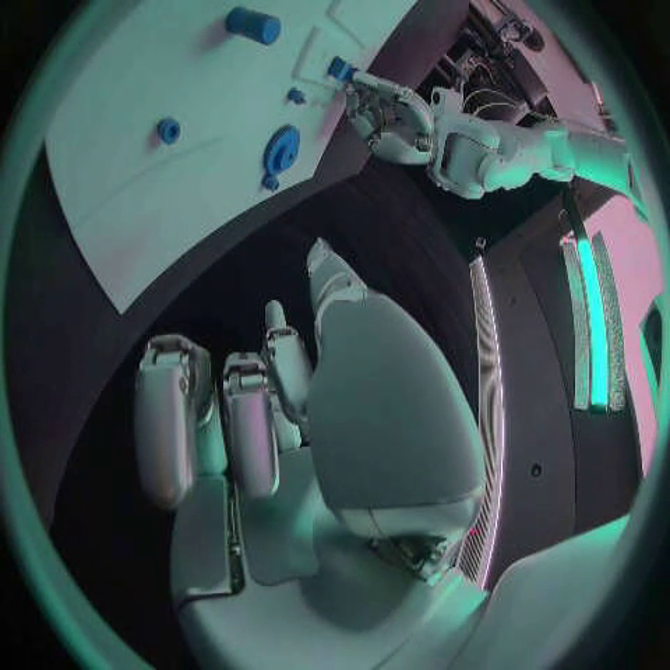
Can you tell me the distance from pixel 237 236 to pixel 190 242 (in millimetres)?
125

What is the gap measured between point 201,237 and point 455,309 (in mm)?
1844

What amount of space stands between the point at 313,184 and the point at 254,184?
0.244 meters

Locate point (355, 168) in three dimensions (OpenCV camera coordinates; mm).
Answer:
(93, -491, 583)

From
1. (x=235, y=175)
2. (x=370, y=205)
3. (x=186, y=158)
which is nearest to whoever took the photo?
(x=186, y=158)

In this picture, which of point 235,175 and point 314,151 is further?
point 314,151

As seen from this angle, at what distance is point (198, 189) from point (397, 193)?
6.120 feet

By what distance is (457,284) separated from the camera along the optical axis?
1691 mm

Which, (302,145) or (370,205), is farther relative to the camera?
(370,205)

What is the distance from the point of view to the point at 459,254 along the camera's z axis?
209.6 centimetres

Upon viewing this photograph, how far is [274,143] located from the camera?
7.18 inches

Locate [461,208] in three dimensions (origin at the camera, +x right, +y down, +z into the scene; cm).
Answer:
(183.6, -141.6, 201.4)

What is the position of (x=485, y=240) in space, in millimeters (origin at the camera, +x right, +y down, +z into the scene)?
(2179, -1063, 1973)

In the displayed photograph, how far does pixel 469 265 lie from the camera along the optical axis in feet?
7.250

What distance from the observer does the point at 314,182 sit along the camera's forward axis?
1.354 ft

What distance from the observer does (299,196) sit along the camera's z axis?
1.320ft

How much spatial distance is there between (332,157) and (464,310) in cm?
182.2

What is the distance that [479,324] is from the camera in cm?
166.1

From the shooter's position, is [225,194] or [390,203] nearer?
[225,194]

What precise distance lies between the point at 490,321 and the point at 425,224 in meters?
1.085

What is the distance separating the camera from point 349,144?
0.393 meters

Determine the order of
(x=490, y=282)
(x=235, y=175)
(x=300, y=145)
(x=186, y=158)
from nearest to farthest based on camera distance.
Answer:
(x=186, y=158) → (x=235, y=175) → (x=300, y=145) → (x=490, y=282)

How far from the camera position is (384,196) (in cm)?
136.2
